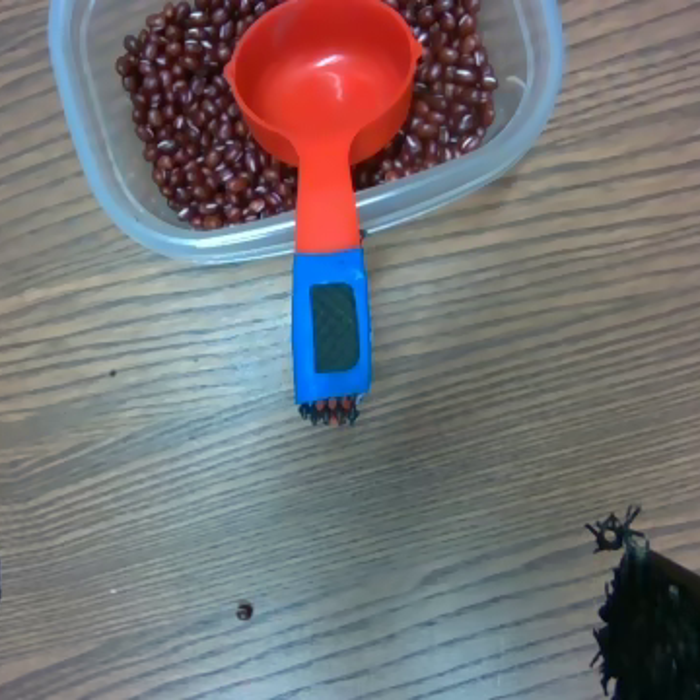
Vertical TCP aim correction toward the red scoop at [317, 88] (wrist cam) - Up.
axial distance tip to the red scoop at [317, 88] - 19.0 centimetres.
